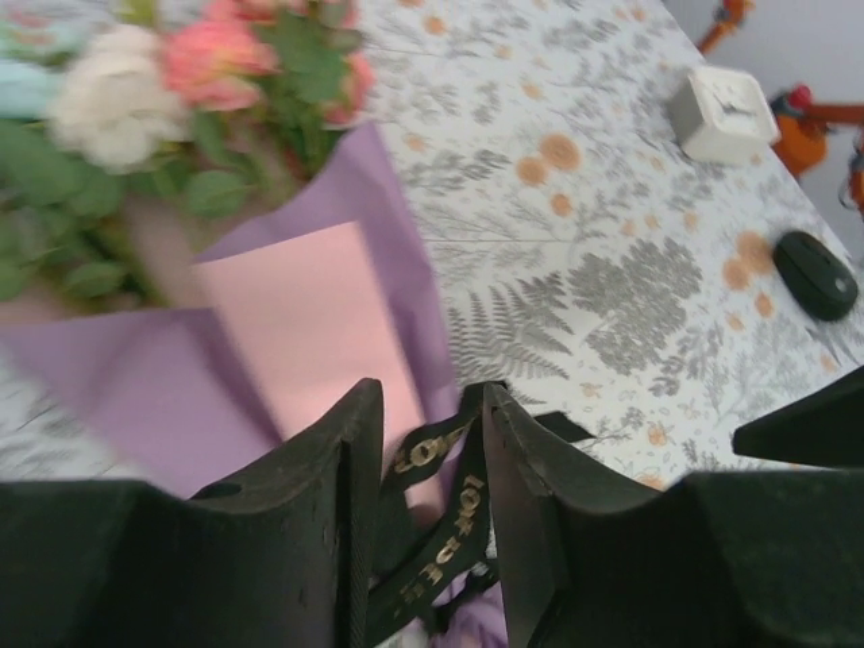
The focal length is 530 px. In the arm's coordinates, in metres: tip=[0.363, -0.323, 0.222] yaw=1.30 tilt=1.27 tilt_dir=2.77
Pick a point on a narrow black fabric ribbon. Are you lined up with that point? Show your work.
Narrow black fabric ribbon: at (415, 560)
Where the gripper would land if it went straight down: (337, 472)
Error right in the picture ≈ 0.033 m
Error up in the picture ≈ -0.050 m
Picture right, in the arm's axes = (cos(yaw), sin(yaw)) = (cos(1.30), sin(1.30)) = (0.267, 0.964)
Picture up, in the arm's axes = (-sin(yaw), cos(yaw)) = (-0.964, 0.267)
Move = error right × picture right + error up × picture up = 0.033 × (0.267, 0.964) + (-0.050) × (-0.964, 0.267) = (0.057, 0.018) m
New position = tip + move = (0.363, -0.323) + (0.057, 0.018) = (0.420, -0.305) m
Length of the move = √(0.057² + 0.018²) = 0.060 m
Lined up (within 0.02 m)? 0.060 ≥ 0.02, so no
